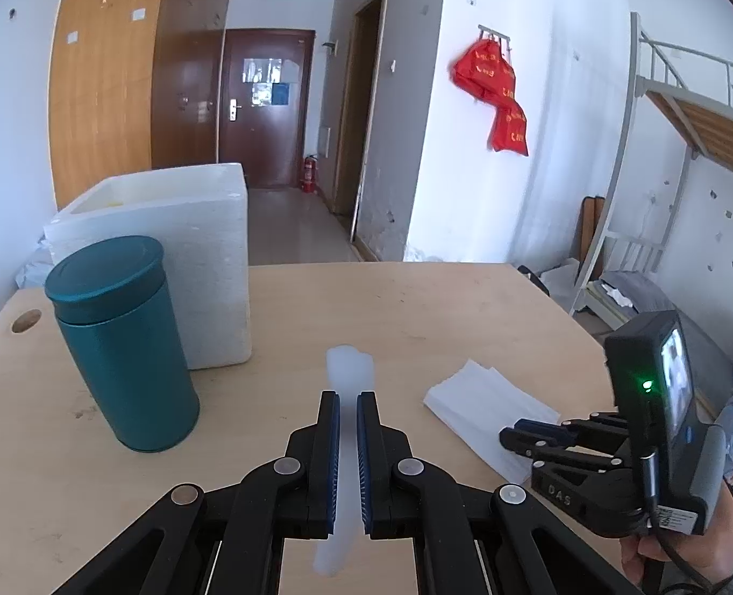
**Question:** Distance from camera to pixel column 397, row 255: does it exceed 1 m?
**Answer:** Yes

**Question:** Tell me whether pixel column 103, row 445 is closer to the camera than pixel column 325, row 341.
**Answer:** Yes

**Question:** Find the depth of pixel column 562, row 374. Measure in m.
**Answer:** 0.346 m

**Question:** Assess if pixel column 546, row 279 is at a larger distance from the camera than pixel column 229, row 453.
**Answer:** Yes

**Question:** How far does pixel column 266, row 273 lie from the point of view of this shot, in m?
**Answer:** 0.456 m

